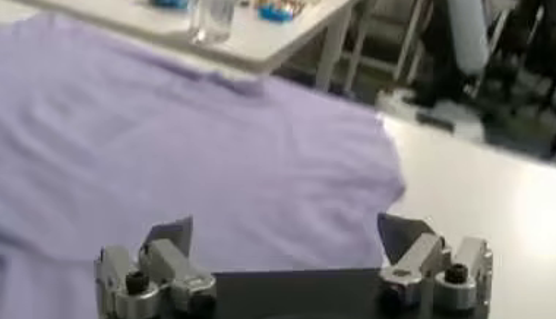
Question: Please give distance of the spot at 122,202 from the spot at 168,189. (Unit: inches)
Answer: Roughly 1.4 inches.

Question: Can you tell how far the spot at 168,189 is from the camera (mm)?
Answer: Roughly 346 millimetres from the viewpoint.

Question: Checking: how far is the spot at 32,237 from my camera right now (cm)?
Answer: Somewhere near 28.4 centimetres.

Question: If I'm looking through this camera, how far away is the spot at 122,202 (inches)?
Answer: Estimated at 12.8 inches.

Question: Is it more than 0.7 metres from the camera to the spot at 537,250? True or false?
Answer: False.

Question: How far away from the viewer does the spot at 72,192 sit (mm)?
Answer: It's about 323 millimetres away.

